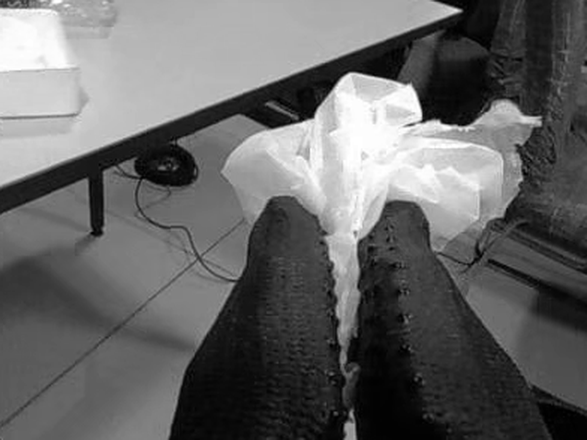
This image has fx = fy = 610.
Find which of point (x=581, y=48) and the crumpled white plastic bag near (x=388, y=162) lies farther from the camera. point (x=581, y=48)
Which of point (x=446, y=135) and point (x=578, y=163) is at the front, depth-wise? point (x=446, y=135)
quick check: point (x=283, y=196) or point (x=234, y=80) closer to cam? point (x=283, y=196)
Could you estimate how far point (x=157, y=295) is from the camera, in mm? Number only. 1196
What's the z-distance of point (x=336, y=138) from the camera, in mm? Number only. 96
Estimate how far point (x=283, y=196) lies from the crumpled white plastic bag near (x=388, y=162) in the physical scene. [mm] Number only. 18
